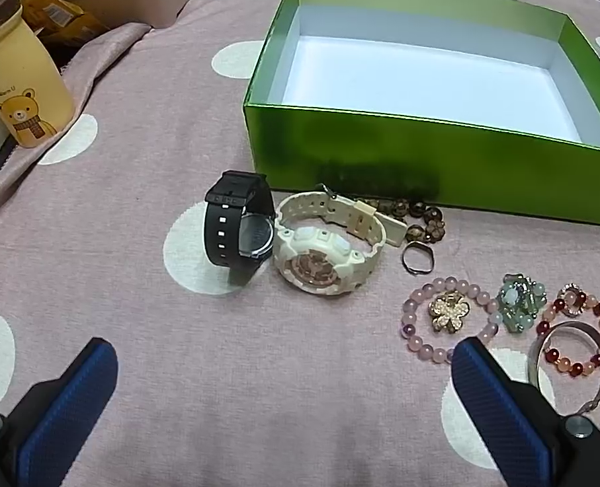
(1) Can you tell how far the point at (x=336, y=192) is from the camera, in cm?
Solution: The depth is 26.6cm.
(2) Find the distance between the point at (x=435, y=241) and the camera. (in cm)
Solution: The point at (x=435, y=241) sits about 24.7cm away.
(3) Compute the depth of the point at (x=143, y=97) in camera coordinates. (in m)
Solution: I'd estimate 0.336m.
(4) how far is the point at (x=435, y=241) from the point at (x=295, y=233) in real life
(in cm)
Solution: Estimated: 9.5cm.
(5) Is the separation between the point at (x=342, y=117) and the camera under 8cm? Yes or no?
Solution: no
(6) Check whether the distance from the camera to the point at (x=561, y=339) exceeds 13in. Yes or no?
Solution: no
